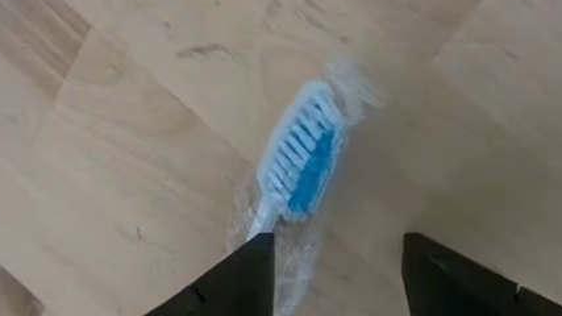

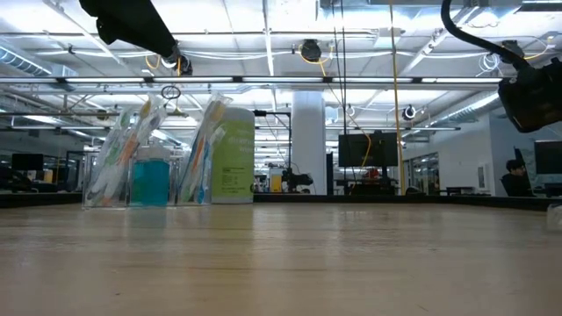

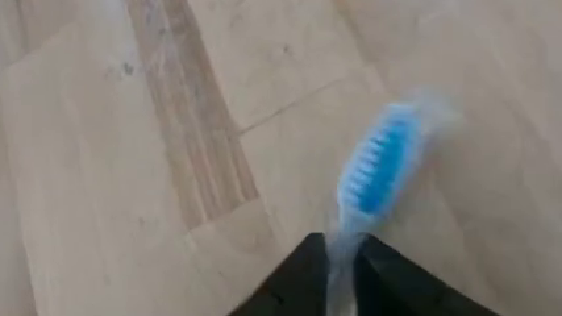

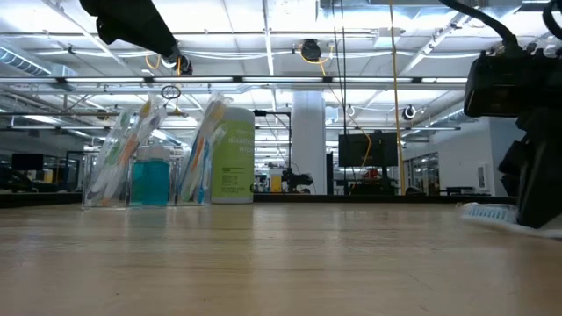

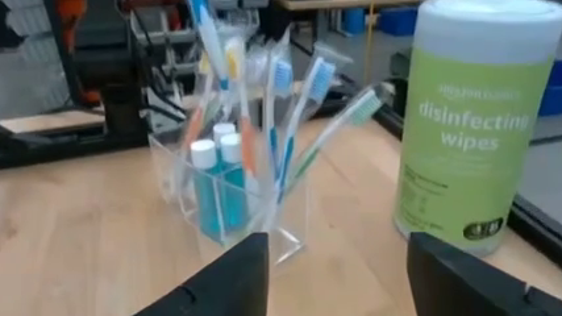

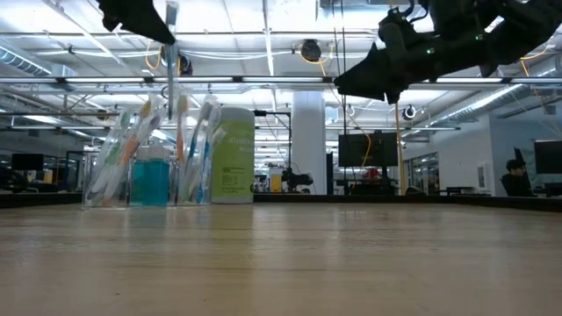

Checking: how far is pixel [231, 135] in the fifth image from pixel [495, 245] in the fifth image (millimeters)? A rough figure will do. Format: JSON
{"result_mm": 266}
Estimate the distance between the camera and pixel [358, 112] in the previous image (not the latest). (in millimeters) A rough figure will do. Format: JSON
{"result_mm": 336}
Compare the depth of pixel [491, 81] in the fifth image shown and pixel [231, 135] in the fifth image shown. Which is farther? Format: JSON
{"result": "pixel [231, 135] in the fifth image shown"}
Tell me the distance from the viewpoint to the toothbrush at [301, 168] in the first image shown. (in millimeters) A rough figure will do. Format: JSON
{"result_mm": 101}
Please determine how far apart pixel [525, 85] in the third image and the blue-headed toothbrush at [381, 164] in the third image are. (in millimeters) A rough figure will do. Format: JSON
{"result_mm": 40}
